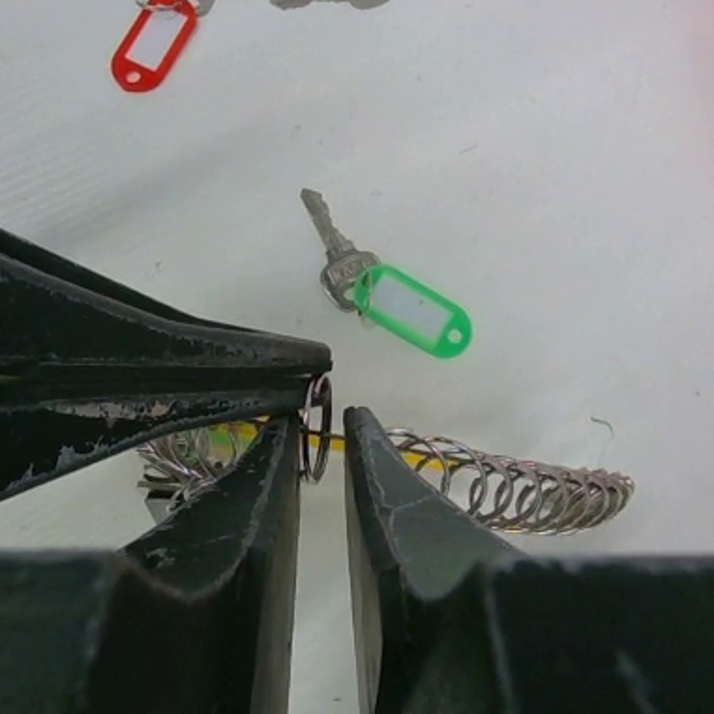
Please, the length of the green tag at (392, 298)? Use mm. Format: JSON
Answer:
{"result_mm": 48}
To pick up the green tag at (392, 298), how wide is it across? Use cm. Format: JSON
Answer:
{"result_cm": 2.1}
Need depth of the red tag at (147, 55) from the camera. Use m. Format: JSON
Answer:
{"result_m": 0.300}
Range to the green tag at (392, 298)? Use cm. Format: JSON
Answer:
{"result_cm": 27.8}
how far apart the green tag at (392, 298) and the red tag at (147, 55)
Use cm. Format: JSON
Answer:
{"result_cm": 14.3}
